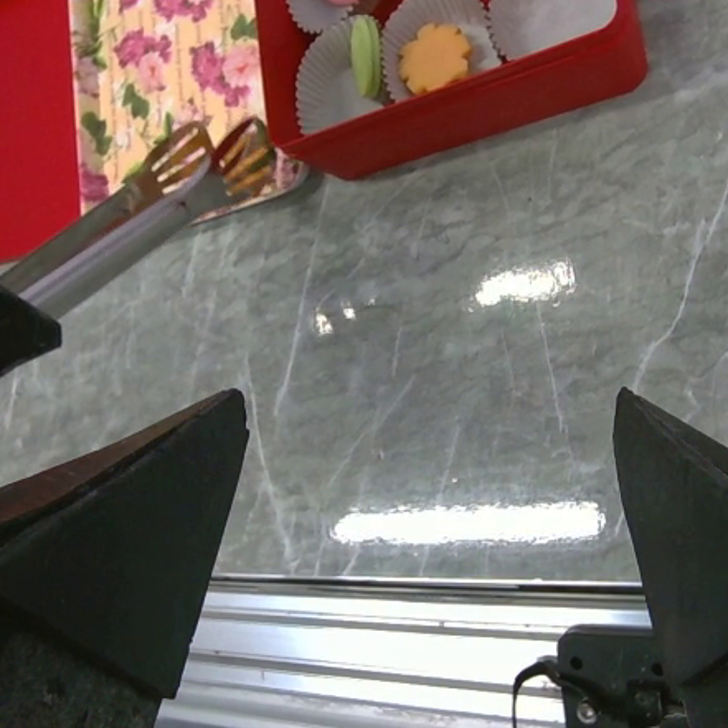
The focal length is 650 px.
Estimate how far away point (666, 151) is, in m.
0.330
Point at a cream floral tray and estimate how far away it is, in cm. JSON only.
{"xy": [162, 9], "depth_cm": 48.5}
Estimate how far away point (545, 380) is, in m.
0.350
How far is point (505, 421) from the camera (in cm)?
35.9
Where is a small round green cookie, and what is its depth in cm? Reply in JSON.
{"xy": [364, 27], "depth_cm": 36.9}
